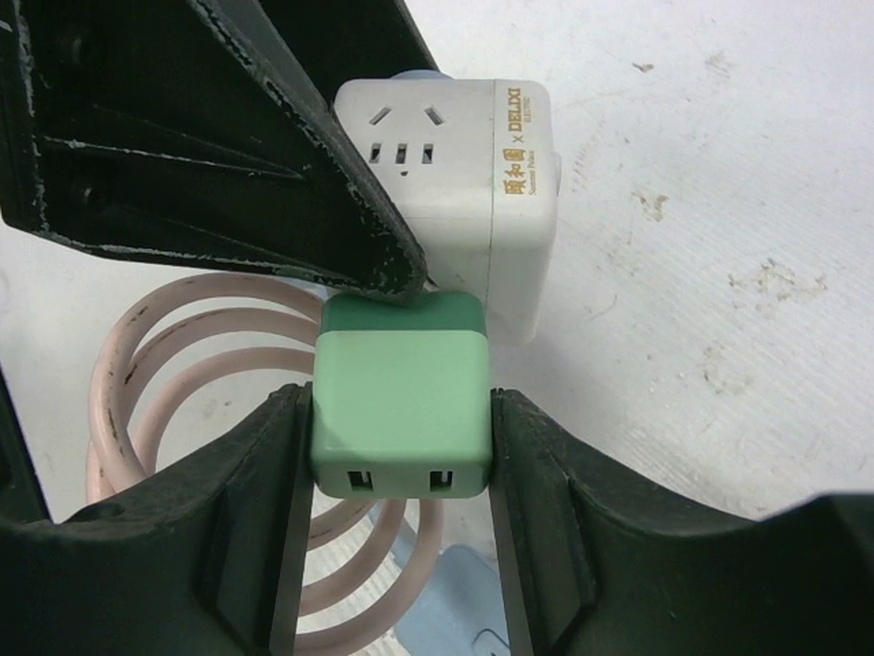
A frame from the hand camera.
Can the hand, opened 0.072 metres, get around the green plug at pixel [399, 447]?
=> Yes.
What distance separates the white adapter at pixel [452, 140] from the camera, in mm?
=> 142 millimetres.
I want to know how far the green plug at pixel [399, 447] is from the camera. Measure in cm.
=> 12.4 centimetres.
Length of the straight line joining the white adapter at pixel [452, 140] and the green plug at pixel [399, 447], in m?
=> 0.073 metres.
